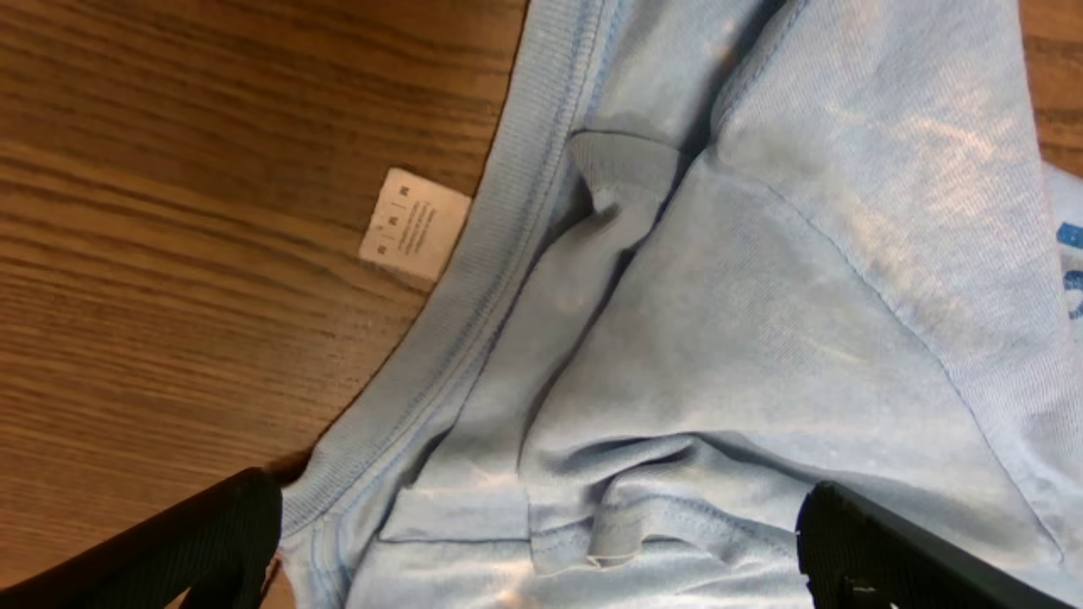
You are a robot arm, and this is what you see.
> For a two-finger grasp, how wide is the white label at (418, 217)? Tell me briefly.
The white label at (418, 217) is roughly 2.2 centimetres across.
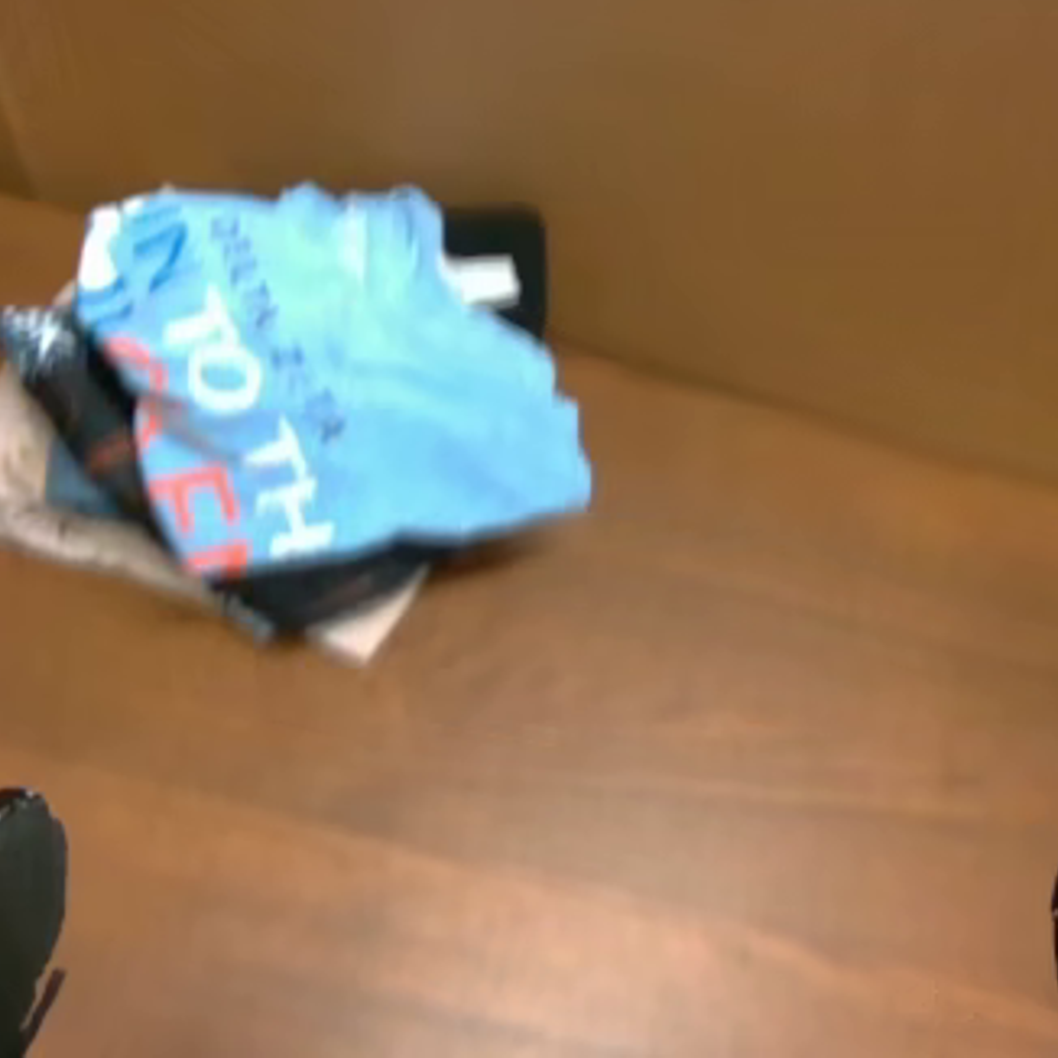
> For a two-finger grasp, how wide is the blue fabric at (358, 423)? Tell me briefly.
The blue fabric at (358, 423) is roughly 21.2 centimetres across.
